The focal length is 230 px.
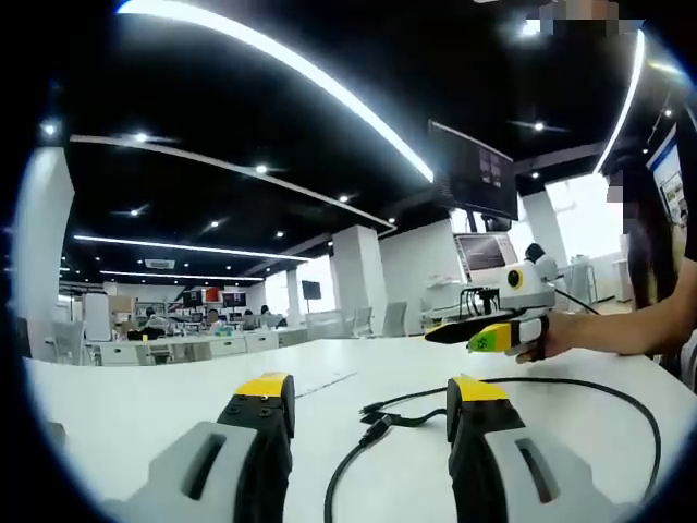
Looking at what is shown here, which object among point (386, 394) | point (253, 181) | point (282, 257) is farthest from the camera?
point (282, 257)

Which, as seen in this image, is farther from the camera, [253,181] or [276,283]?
[276,283]

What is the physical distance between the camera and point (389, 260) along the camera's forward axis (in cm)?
562.8

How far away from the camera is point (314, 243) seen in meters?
5.540

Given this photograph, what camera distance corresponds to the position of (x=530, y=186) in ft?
11.805

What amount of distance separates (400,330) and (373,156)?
2.337m

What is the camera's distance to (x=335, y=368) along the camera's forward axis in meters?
0.549

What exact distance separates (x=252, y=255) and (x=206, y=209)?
208.0 cm

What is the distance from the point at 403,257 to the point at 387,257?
44.5cm

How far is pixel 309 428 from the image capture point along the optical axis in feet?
0.771

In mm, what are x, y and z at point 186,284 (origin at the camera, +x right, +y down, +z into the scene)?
(-5343, 487, 5328)

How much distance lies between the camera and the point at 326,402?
32.8cm

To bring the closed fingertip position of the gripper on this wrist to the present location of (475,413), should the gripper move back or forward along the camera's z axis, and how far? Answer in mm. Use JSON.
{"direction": "back", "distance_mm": 57}

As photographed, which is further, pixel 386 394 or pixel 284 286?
pixel 284 286

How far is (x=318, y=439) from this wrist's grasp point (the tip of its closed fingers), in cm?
17.6

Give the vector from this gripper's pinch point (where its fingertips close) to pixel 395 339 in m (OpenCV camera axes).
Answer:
(0.127, 0.246, 0.805)

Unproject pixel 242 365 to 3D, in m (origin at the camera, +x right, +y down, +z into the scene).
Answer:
(-0.402, 0.315, 0.624)

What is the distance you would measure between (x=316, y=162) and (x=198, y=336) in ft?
8.667

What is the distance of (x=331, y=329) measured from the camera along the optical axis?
2.412m

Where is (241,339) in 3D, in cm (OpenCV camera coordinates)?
(-123.0, 69.8, 195.8)

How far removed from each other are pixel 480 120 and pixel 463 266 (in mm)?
2618

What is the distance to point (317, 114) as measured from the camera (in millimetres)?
2112

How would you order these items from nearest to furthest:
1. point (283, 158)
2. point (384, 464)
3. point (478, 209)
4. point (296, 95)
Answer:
point (384, 464) → point (478, 209) → point (296, 95) → point (283, 158)

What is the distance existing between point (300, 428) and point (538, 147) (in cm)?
442.5

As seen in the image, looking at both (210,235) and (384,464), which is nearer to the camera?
(384,464)

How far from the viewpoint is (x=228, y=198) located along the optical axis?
10.513ft

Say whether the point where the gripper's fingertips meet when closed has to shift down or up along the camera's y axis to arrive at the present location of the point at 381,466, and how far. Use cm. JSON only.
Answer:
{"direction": "down", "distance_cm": 12.7}
